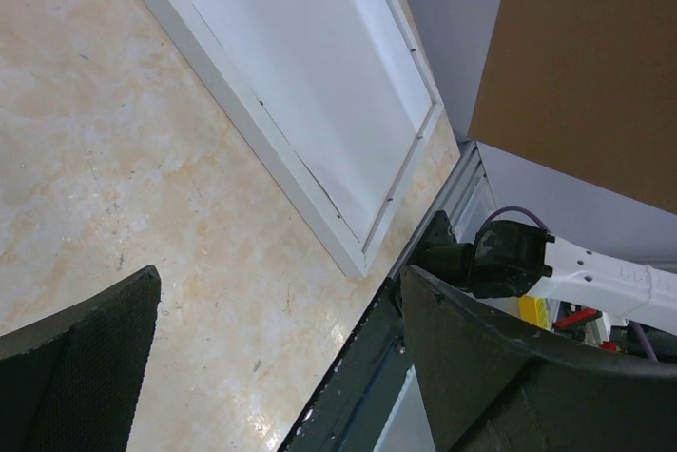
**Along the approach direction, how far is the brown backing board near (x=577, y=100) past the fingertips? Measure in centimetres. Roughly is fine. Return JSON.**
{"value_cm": 27}

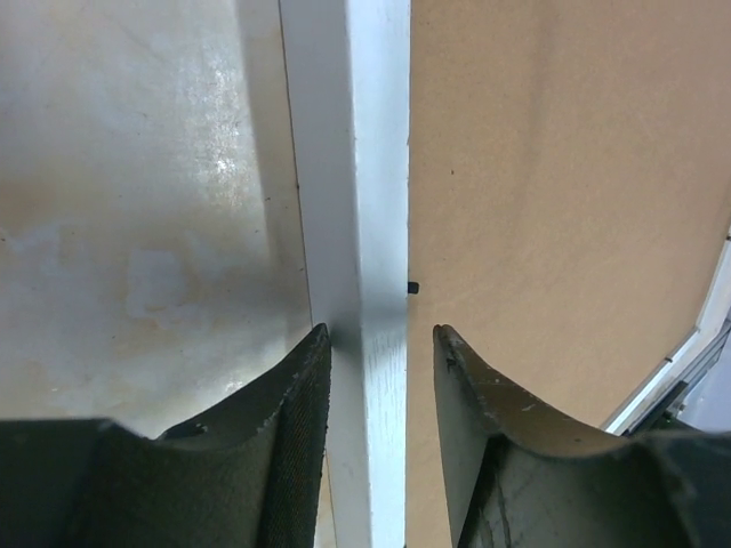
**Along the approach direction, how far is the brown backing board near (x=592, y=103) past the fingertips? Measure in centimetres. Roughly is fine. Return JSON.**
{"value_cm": 11}

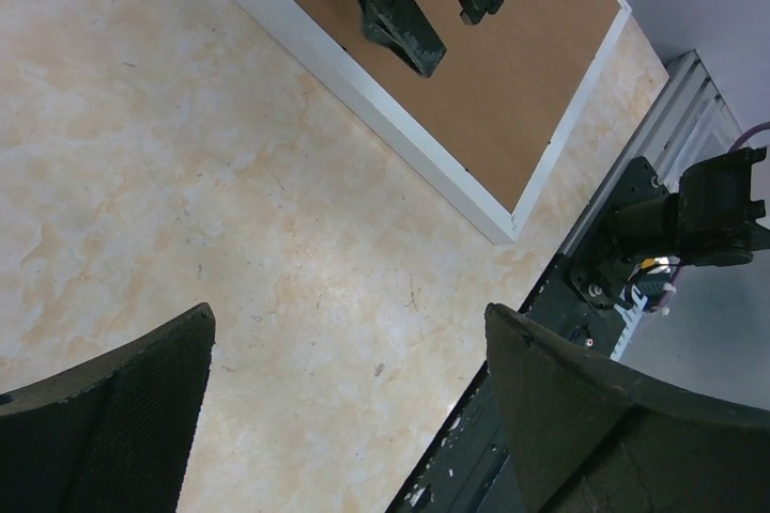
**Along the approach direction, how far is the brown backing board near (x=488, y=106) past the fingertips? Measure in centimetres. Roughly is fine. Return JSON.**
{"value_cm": 30}

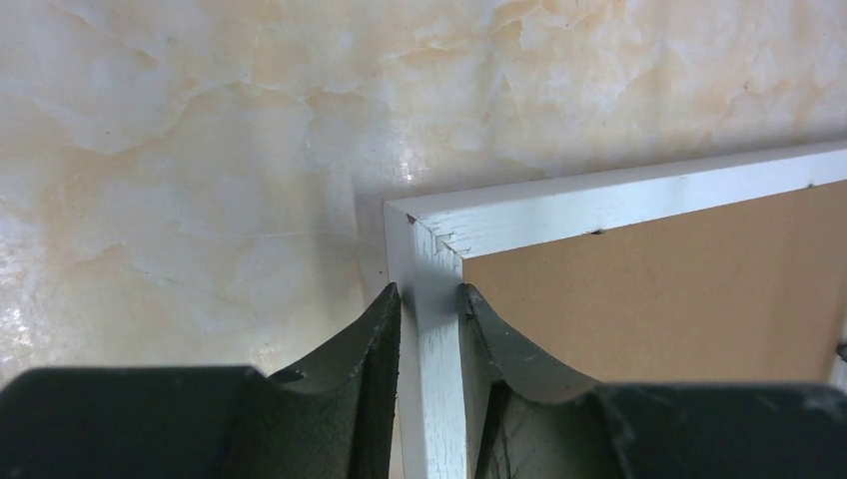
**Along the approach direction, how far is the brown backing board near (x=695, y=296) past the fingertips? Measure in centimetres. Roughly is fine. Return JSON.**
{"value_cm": 4}

